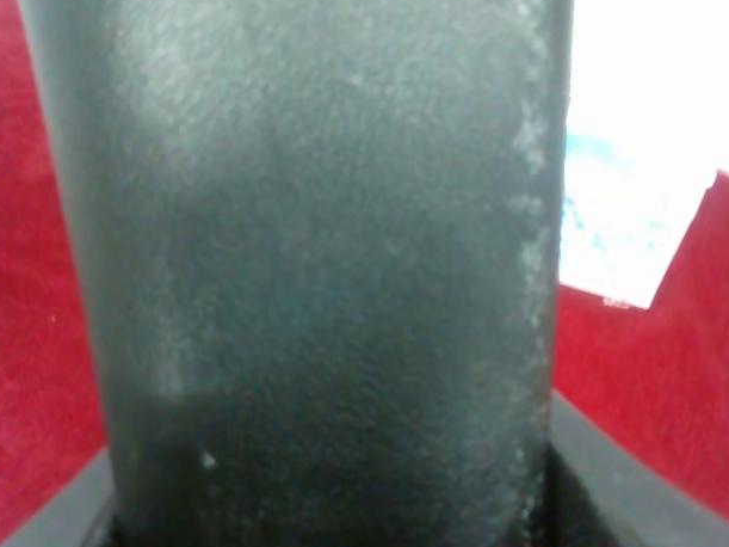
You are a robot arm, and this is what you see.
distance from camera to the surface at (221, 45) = 2.9 in.
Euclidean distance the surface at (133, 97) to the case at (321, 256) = 1.0 in.
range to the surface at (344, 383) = 3.3 in.
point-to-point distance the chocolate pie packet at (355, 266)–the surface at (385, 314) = Chocolate pie packet not found.
